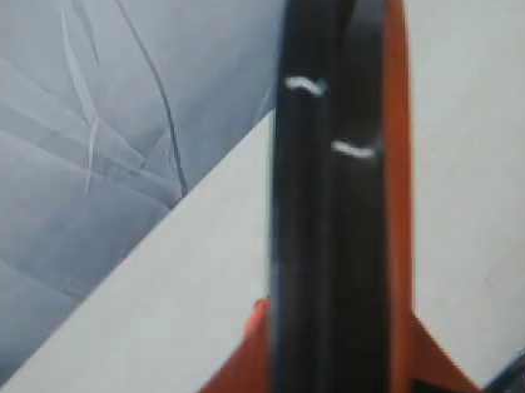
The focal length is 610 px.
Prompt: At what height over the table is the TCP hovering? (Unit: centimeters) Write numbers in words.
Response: Twenty-nine centimetres

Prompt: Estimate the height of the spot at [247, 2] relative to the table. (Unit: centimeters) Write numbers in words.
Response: Five centimetres

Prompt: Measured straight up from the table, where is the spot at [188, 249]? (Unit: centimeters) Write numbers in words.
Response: Zero centimetres

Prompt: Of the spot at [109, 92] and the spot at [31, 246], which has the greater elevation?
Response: The spot at [109, 92]

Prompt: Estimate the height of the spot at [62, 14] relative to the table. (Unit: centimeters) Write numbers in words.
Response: Sixteen centimetres

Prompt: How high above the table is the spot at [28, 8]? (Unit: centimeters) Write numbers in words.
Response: Eighteen centimetres

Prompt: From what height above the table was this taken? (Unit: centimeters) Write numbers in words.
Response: Thirty-nine centimetres

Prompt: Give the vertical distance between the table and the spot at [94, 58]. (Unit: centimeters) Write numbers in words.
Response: Eleven centimetres

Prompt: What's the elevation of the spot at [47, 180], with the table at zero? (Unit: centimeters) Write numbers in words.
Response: Six centimetres

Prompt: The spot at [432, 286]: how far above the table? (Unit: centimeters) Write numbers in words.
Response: Zero centimetres

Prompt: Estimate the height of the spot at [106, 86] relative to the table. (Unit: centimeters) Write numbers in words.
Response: Nine centimetres

